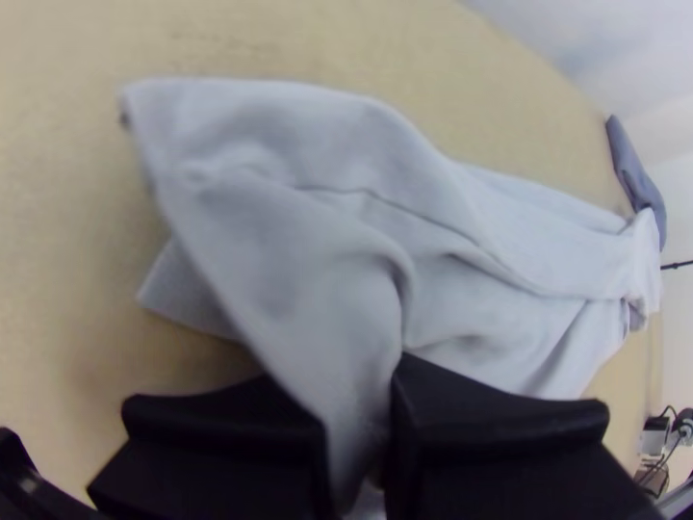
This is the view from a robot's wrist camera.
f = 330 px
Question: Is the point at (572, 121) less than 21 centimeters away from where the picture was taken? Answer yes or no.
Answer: No.

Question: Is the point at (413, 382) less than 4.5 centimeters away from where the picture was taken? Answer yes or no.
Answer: No.

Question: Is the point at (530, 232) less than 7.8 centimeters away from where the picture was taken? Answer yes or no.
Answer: No.

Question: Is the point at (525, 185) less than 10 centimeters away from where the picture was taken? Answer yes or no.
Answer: No.

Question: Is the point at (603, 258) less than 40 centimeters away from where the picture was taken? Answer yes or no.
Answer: Yes.

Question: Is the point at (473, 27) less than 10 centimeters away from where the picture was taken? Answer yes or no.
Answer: No.

